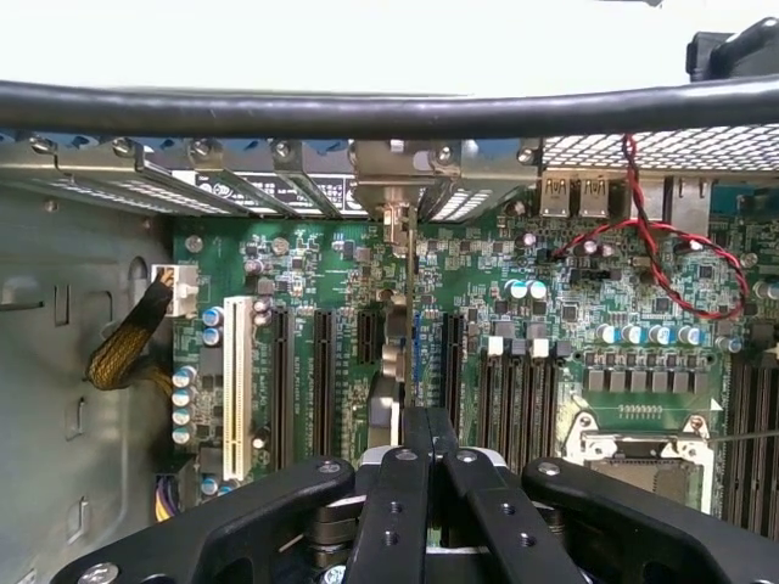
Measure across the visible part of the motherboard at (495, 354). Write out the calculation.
Actual size ≈ 27.5 cm
Opposite edges: (174, 346), (732, 361)
Apparent size = √((732 − 174)² + (361 − 346)²) = 558 px
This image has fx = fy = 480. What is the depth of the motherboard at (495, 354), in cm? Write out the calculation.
Depth = focal length × actual size / apparent size = 480 × 27.5 / 558 = 23.7 cm
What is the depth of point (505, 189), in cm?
13.4
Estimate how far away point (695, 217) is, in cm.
20.1
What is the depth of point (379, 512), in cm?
8.7
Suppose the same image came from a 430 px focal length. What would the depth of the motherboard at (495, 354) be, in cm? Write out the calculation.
Depth = focal length × actual size / apparent size = 430 × 27.5 / 558 = 21.2 cm
